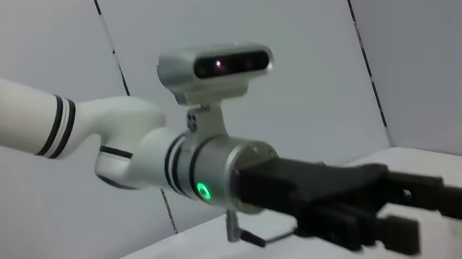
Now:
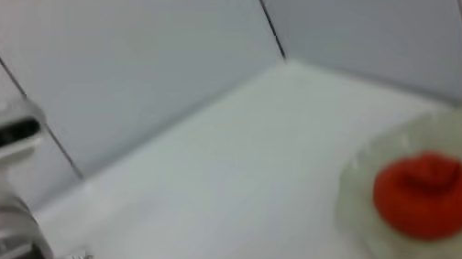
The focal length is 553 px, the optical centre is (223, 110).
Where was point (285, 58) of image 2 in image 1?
[393, 146]
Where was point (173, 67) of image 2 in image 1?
[281, 134]
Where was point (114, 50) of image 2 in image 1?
[228, 108]
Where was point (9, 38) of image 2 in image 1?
[141, 80]
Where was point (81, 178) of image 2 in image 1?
[175, 228]
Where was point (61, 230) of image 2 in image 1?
out of view
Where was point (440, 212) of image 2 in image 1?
out of view
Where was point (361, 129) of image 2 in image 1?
out of view
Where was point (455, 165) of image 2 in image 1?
out of view
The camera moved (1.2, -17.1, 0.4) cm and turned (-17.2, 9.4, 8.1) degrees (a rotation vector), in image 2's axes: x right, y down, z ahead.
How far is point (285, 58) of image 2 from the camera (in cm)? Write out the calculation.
In image 1: (393, 146)
Lens distortion: small
Without the rotation = (393, 146) rotated by (17.2, -9.4, -8.1) degrees = (293, -39)
Shift in y = -39 - 58 = -97 px
Pixels from centre = -39 - 110 = -149 px
Depth = (focal length × move down - pixels from centre × move ahead) / shift = (553 × (-17.1) - (-149) × 0.4) / (-97) = (-9456.3 - (-59.6)) / (-97) = -9396.7 / (-97) = 96.9 cm
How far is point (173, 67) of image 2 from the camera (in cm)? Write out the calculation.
In image 1: (281, 134)
Lens distortion: small
Without the rotation = (281, 134) rotated by (17.2, -9.4, -8.1) degrees = (181, -37)
Shift in y = -37 - 67 = -104 px
Pixels from centre = -37 - 110 = -147 px
Depth = (focal length × move down - pixels from centre × move ahead) / shift = (553 × (-17.1) - (-147) × 0.4) / (-104) = (-9456.3 - (-58.8)) / (-104) = -9397.5 / (-104) = 90.4 cm
